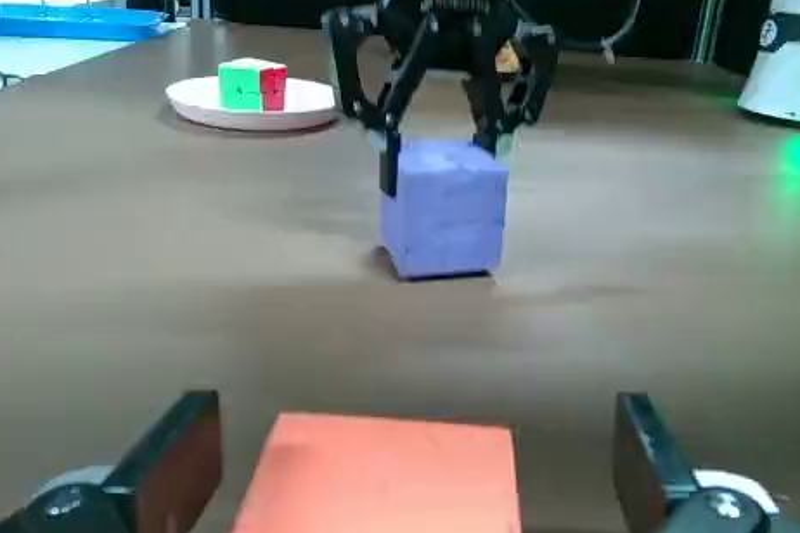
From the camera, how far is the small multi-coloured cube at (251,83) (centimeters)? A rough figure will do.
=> 67
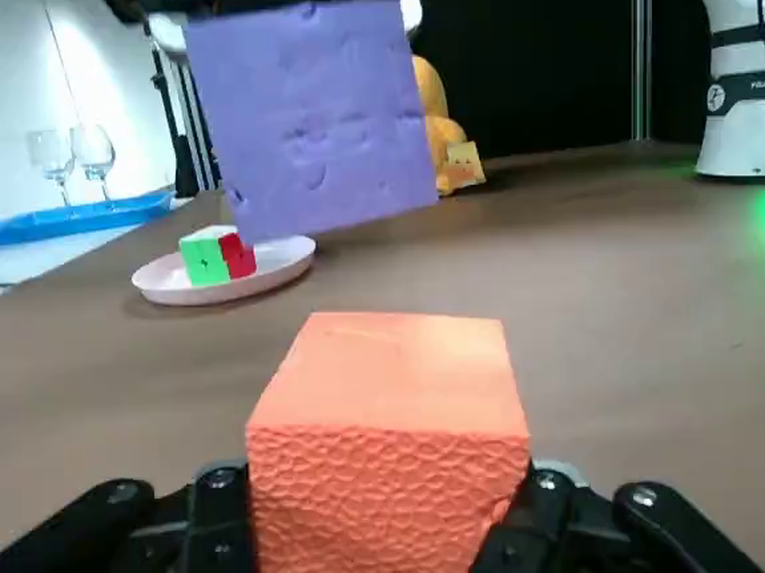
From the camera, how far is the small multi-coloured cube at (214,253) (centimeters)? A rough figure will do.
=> 50
